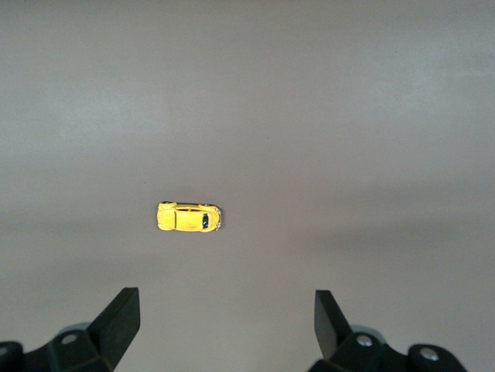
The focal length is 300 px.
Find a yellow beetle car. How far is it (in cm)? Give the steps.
Pixel: (174, 216)
Opposite edges: (157, 215), (220, 218)
Apparent size = sqrt((220 - 157)^2 + (218 - 215)^2) = 63 px
Actual size ≈ 10.6 cm
Depth = focal length * actual size / apparent size = 300 * 10.6 / 63 = 50.5 cm
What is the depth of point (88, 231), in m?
0.535
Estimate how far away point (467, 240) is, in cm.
51.9
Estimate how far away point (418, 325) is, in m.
0.547
